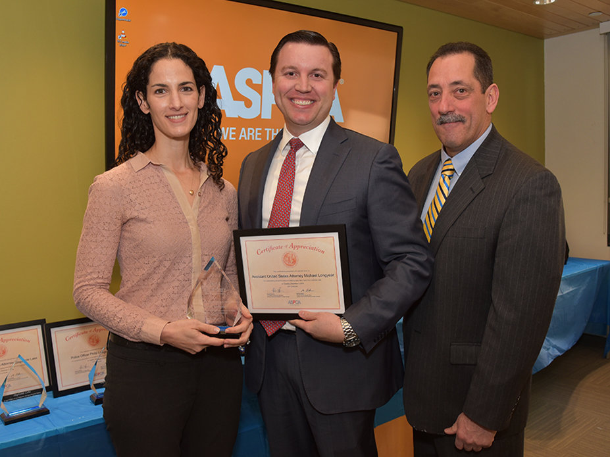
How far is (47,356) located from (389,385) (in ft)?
5.17

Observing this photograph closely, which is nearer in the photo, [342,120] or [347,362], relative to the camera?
[347,362]

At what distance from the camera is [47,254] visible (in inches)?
92.8

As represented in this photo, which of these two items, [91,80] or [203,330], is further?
[91,80]

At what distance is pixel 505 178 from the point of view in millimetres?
1407

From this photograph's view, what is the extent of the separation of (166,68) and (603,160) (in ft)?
15.2

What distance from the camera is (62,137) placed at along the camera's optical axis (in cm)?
236

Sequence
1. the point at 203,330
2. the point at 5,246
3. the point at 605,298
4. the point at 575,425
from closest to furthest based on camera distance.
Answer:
the point at 203,330 < the point at 5,246 < the point at 575,425 < the point at 605,298

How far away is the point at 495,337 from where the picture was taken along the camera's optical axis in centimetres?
135

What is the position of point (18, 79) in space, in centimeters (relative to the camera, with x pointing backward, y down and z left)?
(-223, -67, 130)

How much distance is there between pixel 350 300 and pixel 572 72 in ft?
15.5

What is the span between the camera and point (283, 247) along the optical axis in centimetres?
138

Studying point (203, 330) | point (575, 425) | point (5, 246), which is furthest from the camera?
point (575, 425)

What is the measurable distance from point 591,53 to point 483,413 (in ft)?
15.3

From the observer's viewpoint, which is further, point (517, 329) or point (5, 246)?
point (5, 246)

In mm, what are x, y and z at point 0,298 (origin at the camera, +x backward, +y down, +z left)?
(-2242, 321, 1388)

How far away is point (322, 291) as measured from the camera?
4.51 ft

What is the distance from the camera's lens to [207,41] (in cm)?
262

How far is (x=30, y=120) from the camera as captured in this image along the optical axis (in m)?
2.27

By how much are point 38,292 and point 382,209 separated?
1.82 m

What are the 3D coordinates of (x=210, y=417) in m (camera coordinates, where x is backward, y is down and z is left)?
(-1.48, 0.57, 0.29)

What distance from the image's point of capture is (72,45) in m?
2.35

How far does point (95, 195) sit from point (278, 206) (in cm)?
52
